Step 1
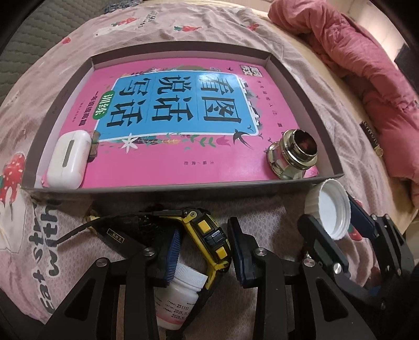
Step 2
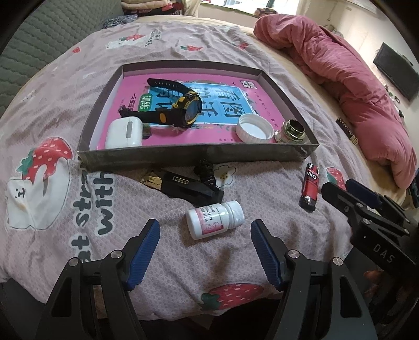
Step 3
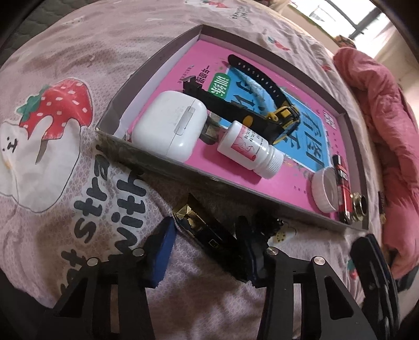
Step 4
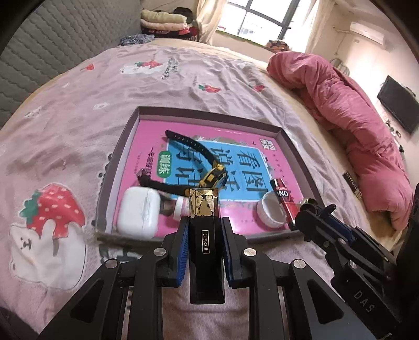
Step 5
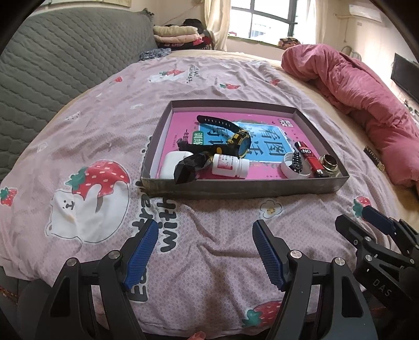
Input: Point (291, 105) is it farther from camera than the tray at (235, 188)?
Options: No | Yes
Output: Yes
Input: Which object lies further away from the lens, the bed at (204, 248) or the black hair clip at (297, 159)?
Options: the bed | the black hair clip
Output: the black hair clip
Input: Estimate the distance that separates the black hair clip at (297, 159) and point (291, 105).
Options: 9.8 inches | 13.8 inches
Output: 13.8 inches
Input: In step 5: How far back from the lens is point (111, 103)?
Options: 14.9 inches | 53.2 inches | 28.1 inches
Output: 14.9 inches
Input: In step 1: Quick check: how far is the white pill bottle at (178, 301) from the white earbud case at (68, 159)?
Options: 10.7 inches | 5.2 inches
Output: 5.2 inches
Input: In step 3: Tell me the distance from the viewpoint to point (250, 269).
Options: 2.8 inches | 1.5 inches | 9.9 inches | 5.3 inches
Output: 2.8 inches
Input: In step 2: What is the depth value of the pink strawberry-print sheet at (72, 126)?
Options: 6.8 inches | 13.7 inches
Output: 6.8 inches
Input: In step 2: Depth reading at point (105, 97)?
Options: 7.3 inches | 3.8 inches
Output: 7.3 inches
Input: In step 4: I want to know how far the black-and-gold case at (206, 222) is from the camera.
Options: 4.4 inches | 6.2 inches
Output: 4.4 inches
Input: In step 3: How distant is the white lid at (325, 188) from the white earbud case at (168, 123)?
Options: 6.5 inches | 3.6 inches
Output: 6.5 inches
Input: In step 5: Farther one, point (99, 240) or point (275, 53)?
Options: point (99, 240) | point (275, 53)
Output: point (275, 53)
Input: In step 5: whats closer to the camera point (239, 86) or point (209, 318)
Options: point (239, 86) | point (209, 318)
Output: point (209, 318)
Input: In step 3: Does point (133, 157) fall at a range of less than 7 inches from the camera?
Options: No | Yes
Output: Yes
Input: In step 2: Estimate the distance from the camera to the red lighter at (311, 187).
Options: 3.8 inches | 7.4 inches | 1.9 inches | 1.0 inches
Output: 7.4 inches
